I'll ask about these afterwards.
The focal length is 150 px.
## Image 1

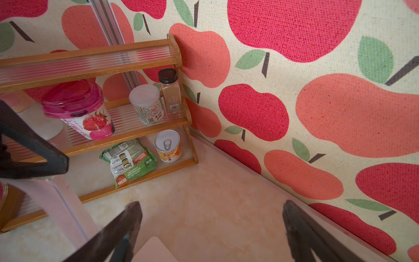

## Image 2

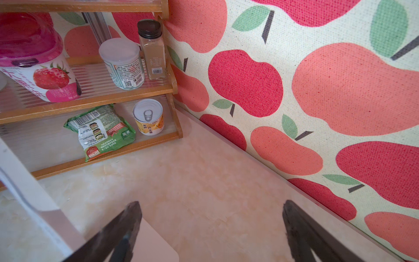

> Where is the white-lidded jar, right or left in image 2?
left
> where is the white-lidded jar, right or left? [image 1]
left
